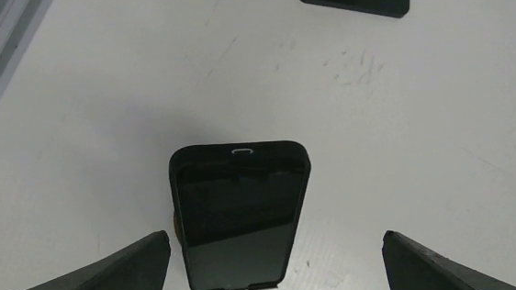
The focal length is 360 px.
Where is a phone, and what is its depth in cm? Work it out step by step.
Pixel: (237, 193)
Edge pixels: (177, 223), (301, 209)
Size in the image = √((301 − 177)² + (223 − 209)²) = 125 px
True size ≈ 7.5 cm
Distance = focal length × true size / size in the image = 360 × 7.5 / 125 = 21.6 cm
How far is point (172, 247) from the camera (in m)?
0.314
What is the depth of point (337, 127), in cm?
34.7
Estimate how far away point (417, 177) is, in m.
0.365
